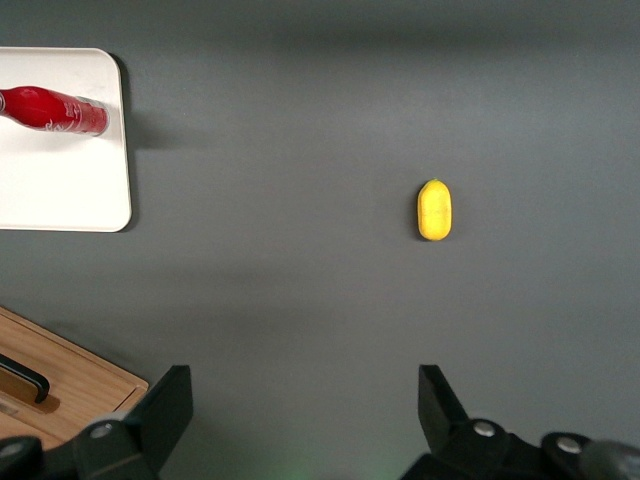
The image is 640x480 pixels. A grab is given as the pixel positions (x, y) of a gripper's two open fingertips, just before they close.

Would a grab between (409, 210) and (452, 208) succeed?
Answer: Yes

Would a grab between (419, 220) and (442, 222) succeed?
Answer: No

